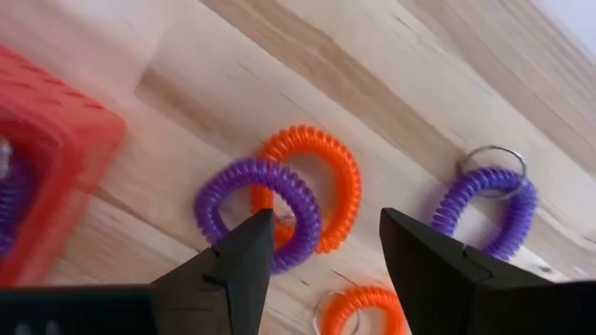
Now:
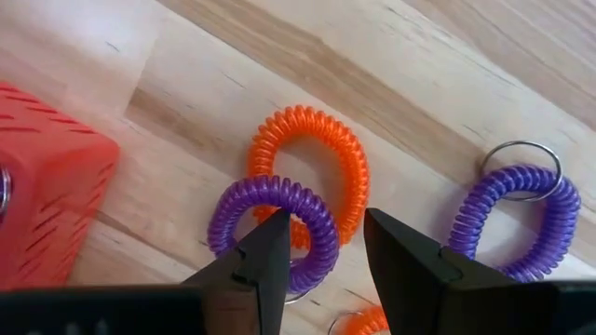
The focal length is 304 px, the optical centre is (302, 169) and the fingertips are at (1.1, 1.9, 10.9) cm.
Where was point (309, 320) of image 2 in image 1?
[296, 298]
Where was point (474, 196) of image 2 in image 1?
[453, 192]
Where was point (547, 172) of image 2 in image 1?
[514, 175]
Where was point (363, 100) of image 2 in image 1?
[365, 98]
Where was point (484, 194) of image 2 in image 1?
[462, 191]
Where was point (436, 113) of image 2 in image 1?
[427, 116]
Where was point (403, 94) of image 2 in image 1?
[401, 97]
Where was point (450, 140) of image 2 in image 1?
[437, 141]
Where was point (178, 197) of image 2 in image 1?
[180, 178]
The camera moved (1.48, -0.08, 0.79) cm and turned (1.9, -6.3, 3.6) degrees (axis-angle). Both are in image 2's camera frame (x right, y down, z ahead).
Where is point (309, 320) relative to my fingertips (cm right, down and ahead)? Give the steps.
Same point in image 1: (296, 298)
Lens distortion: small
With the camera's turn undone = (296, 298) rotated by (-1.9, 6.3, -3.6) degrees = (338, 310)
Parallax in x = 338 - 309 = 29 px
Pixels from centre = 338 - 302 = 36 px
Depth = (focal length * move right - pixels from centre * move ahead) / parallax = (304 * 1.48 - 36 * 0.79) / 29 = (449.92 - 28.44) / 29 = 421.48 / 29 = 14.5 cm
Right of the camera = (x - centre x) * depth / focal length = (309 - 302) * 14.5 / 304 = 0.3 cm
Down from the camera = (y - centre y) * depth / focal length = (320 - 169) * 14.5 / 304 = 7.2 cm
From the fingertips = (right, down, depth) - fingertips = (0.3, 7.2, 14.5) - (1.1, 1.9, 10.9) = (-0.8, 5.3, 3.6) cm
Between the fingers? no
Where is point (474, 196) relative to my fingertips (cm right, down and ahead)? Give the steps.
Same point in image 1: (453, 192)
Lens distortion: small
With the camera's turn undone = (453, 192) rotated by (-1.9, 6.3, -3.6) degrees = (499, 193)
Parallax in x = 499 - 474 = 25 px
Pixels from centre = 499 - 302 = 197 px
Depth = (focal length * move right - pixels from centre * move ahead) / parallax = (304 * 1.48 - 197 * 0.79) / 25 = (449.92 - 155.63) / 25 = 294.29 / 25 = 11.8 cm
Right of the camera = (x - centre x) * depth / focal length = (474 - 302) * 11.8 / 304 = 6.7 cm
Down from the camera = (y - centre y) * depth / focal length = (196 - 169) * 11.8 / 304 = 1.0 cm
From the fingertips = (right, down, depth) - fingertips = (6.7, 1.0, 11.8) - (1.1, 1.9, 10.9) = (5.6, -0.9, 0.9) cm
Between the fingers? no
